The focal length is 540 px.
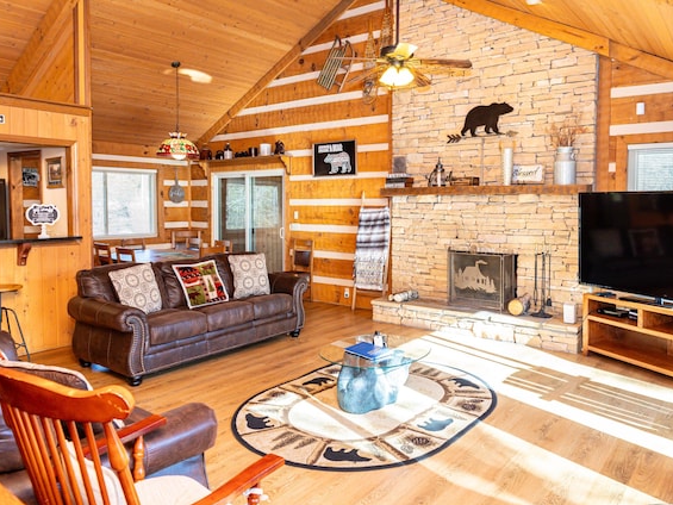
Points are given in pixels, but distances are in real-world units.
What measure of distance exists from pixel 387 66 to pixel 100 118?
5.71m

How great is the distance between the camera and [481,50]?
6356 millimetres

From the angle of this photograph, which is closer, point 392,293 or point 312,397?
point 312,397

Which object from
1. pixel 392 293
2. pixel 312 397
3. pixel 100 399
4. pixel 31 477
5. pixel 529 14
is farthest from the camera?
pixel 392 293

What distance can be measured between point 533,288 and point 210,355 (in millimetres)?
3612

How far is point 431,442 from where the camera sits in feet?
11.2

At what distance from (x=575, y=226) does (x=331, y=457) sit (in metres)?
3.88

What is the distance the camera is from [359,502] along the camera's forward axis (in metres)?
2.75

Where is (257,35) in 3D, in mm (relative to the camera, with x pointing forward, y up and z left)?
(7695, 3114, 1125)

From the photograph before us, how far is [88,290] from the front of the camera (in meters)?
4.86

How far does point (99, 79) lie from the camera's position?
24.4 ft

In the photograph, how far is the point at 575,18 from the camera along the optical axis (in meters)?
5.20

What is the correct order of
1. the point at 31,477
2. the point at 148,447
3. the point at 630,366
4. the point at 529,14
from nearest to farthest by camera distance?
the point at 31,477 < the point at 148,447 < the point at 630,366 < the point at 529,14

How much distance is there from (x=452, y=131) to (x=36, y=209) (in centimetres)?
478

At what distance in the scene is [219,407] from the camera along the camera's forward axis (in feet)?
13.2

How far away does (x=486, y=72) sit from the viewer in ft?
20.8

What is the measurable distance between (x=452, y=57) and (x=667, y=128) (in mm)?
2598

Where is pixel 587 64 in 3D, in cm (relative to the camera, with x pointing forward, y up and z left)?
(559, 197, -263)

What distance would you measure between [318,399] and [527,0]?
4297 mm

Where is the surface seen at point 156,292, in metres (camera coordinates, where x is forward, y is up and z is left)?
(5.17, -0.38, 1.73)

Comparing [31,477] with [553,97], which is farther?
[553,97]

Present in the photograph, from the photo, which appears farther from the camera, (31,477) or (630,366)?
(630,366)

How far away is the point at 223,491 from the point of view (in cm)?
157
